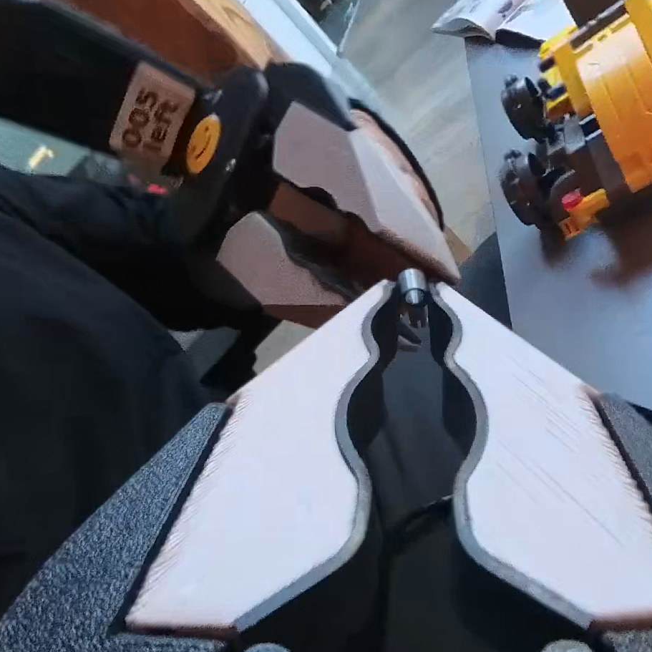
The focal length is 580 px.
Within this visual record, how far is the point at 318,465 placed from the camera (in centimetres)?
8.4

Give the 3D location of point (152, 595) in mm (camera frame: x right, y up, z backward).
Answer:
(-19, -31, -69)

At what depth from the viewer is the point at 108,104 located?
0.239 meters

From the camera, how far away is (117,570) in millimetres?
72

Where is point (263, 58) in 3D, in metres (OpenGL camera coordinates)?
(-0.097, 0.478, -1.091)

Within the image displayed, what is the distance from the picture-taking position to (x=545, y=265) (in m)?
0.250

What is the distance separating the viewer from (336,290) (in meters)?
0.178

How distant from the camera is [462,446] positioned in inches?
3.98

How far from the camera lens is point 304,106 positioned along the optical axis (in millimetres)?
213

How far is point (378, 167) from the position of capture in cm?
18.1

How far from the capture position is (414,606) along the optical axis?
292 millimetres

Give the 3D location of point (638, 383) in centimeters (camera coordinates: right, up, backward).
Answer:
(10.5, -1.9, -17.6)
